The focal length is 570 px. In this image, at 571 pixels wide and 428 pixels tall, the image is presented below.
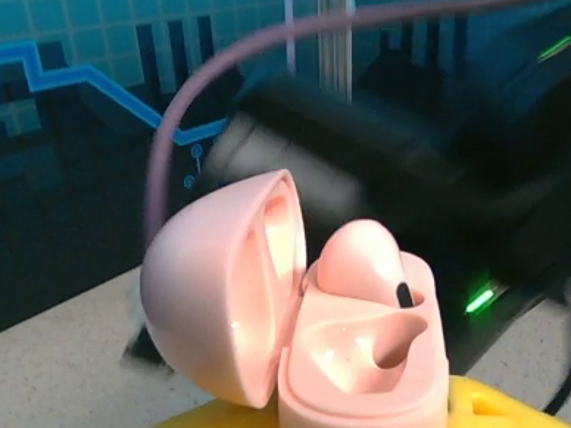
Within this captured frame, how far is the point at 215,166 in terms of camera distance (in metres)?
0.17

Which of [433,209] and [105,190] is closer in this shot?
[433,209]

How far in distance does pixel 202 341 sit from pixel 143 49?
68.4 cm

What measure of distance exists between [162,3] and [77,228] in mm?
283

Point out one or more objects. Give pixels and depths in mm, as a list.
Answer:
- pale pink charging case (361, 419): 58 mm

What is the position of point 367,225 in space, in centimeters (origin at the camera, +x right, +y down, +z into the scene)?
(1.3, 0.2, 8.6)

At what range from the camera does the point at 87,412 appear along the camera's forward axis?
0.55 meters

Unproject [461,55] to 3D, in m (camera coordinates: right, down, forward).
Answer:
(0.241, -0.218, 0.759)

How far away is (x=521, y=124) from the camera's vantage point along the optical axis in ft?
0.49

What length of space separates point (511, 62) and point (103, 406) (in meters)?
0.50

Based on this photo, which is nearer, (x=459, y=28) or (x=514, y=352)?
(x=514, y=352)

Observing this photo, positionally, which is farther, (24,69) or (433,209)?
(24,69)

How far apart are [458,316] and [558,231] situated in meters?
0.05

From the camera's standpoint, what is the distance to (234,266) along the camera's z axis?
63mm

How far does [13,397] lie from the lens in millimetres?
571

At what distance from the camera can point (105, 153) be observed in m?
0.70

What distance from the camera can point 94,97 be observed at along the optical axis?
671mm

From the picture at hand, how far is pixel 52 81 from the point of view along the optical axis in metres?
0.63
